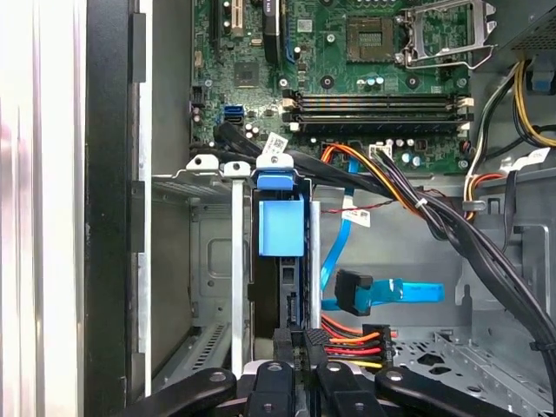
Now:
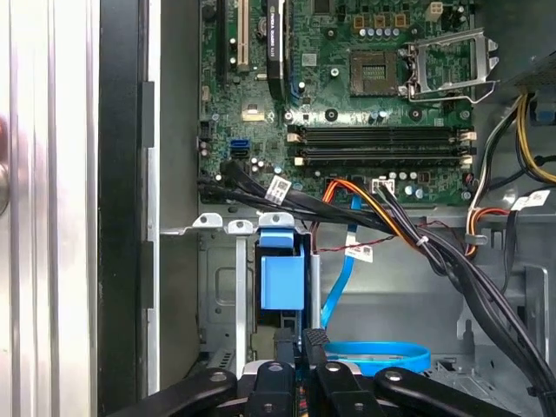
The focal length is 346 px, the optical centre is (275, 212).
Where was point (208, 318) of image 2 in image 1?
[200, 291]
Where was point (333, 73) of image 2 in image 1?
[329, 39]
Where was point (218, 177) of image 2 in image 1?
[211, 144]
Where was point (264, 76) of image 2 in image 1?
[259, 41]
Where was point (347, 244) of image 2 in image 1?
[345, 207]
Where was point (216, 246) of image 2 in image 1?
[209, 217]
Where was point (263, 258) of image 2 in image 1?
[261, 202]
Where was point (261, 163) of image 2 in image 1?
[255, 130]
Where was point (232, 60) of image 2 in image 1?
[226, 23]
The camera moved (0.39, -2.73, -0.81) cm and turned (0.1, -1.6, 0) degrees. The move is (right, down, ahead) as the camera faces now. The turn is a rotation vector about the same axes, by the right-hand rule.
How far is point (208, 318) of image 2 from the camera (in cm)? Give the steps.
In image 1: (200, 291)
Lens distortion: small
With the camera's turn undone = (200, 291) rotated by (-0.1, 1.6, 0) degrees = (210, 291)
Parallax in y = 291 - 318 = -27 px
Pixels from centre = 291 - 212 = 79 px
Depth = (focal length × move down - pixels from centre × move ahead) / parallax = (346 × (-2.73) - 79 × (-0.81)) / (-27) = (-944.58 - (-63.99)) / (-27) = -880.59 / (-27) = 32.6 cm
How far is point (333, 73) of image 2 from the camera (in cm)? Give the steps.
In image 1: (329, 39)
Lens distortion: small
With the camera's turn undone = (329, 39) rotated by (-0.1, 1.6, 0) degrees = (339, 39)
Parallax in y = 39 - 73 = -34 px
Pixels from centre = 39 - 212 = -173 px
Depth = (focal length × move down - pixels from centre × move ahead) / parallax = (346 × (-2.73) - (-173) × (-0.81)) / (-34) = (-944.58 - 140.13) / (-34) = -1084.71 / (-34) = 31.9 cm
